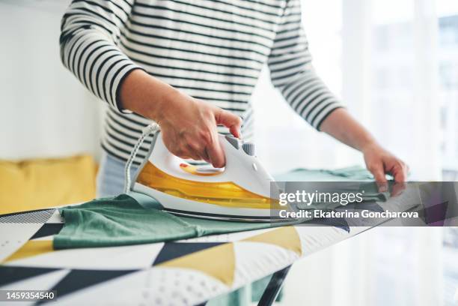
Find the distance between the folded green garment at [162, 223] and the camera. [cm] Leave out the unit.
Answer:
91.0
Give the depth of the steam iron relative to the camera. [cm] Leave out the unit.
Answer:
101.1
Okay, and how long is the steam iron in cm? Leave out the unit.
Answer:
28.4
How long would a straight line from the steam iron at [206, 182] to the folded green garment at [162, 223] be in cm? Leave out the unit.
Answer:
13.5
